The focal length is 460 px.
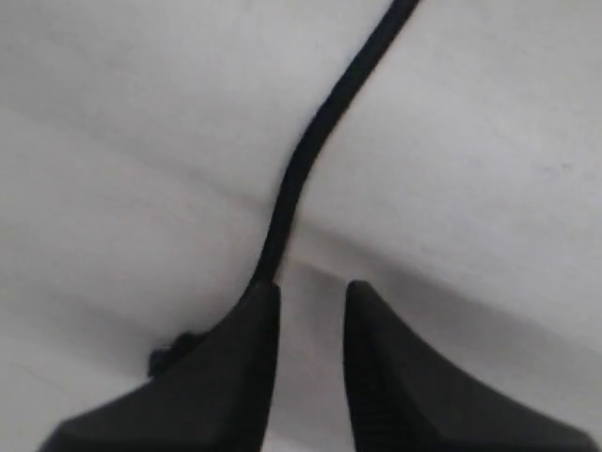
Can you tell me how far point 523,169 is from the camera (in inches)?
5.88

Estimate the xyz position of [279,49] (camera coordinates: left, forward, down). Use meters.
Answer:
(0.006, 0.151, -0.051)

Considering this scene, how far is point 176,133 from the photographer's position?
15.7 centimetres

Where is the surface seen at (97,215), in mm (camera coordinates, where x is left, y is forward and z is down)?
(71, 164, 3)

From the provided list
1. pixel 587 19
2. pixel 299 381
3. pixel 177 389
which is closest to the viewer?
pixel 177 389

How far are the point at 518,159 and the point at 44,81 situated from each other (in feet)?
0.522

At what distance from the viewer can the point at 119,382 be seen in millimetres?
172

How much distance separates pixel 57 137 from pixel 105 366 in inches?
3.30

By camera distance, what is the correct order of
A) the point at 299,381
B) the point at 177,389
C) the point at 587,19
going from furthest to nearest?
the point at 299,381, the point at 587,19, the point at 177,389

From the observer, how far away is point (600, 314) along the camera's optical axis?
153 millimetres

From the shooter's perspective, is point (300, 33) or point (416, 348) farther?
point (300, 33)

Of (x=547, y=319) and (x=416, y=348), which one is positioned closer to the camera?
(x=416, y=348)

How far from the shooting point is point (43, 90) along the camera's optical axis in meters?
0.159

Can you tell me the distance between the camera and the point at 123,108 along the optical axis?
0.158 meters

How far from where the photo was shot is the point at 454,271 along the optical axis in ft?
0.511

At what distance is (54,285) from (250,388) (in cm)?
12.5

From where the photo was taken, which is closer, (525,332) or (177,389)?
(177,389)

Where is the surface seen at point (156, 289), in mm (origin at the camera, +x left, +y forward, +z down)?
(51, 166, 30)

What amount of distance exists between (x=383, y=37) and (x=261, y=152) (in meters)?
0.053

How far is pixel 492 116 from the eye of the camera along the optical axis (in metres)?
0.148

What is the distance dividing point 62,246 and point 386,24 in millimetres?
133

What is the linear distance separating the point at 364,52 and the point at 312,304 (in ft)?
0.280

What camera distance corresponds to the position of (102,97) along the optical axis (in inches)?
6.22
